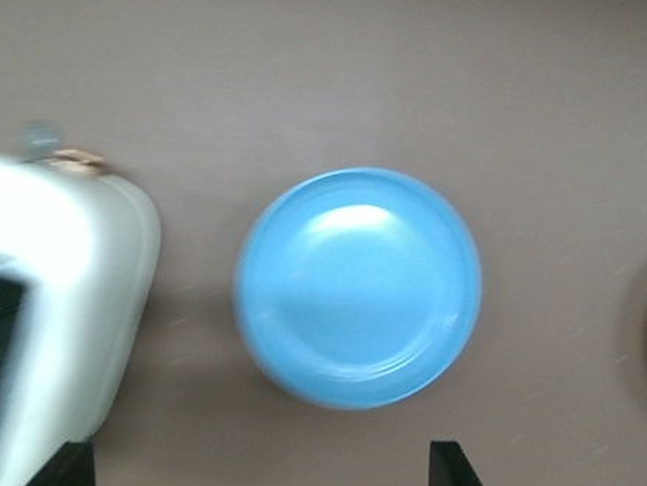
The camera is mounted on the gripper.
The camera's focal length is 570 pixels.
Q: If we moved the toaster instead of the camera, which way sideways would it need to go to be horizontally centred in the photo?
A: Right
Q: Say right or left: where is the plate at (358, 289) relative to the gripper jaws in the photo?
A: Right
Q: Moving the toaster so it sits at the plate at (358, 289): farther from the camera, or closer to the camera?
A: Farther
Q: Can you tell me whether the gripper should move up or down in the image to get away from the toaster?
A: Down
